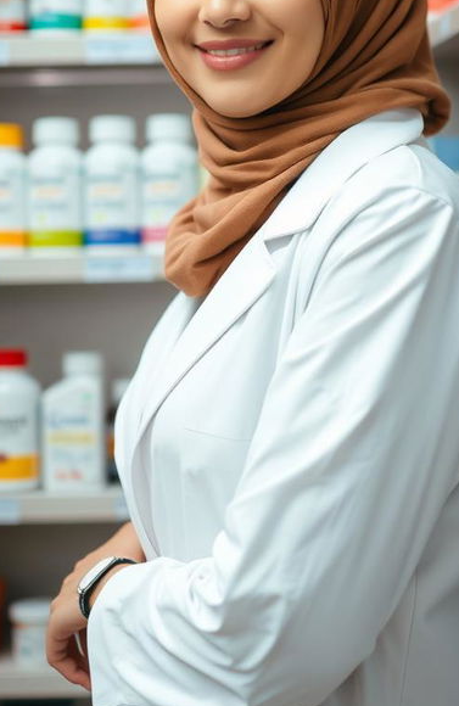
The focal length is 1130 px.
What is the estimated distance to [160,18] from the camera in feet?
4.08

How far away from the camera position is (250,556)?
39.0 inches

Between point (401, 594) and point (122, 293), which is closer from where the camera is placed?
point (401, 594)

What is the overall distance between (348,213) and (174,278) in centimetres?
34

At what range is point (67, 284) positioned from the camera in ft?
9.06

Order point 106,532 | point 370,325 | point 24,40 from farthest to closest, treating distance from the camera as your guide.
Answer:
point 106,532, point 24,40, point 370,325

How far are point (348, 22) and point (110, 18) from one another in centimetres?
129

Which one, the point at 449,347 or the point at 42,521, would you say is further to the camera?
the point at 42,521

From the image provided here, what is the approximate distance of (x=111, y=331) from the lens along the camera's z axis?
2750 millimetres

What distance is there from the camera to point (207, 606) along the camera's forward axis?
3.36 ft

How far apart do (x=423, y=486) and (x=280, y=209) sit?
33cm

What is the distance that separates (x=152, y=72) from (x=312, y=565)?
189cm

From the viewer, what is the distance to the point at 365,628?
102cm

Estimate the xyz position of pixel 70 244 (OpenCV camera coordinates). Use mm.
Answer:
(-334, -229, 2389)

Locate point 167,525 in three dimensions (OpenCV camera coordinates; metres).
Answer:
(-0.07, 0.18, 1.24)

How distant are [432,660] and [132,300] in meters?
1.71

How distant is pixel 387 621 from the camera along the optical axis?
3.64ft

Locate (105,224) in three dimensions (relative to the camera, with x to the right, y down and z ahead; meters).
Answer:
(-0.26, -0.27, 2.36)

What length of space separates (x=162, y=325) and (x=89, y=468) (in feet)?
3.48

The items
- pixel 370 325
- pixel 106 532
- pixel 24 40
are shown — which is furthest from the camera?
pixel 106 532

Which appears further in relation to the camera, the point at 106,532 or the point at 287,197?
the point at 106,532

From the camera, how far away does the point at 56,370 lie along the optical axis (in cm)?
277

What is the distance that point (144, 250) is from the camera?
7.85 ft
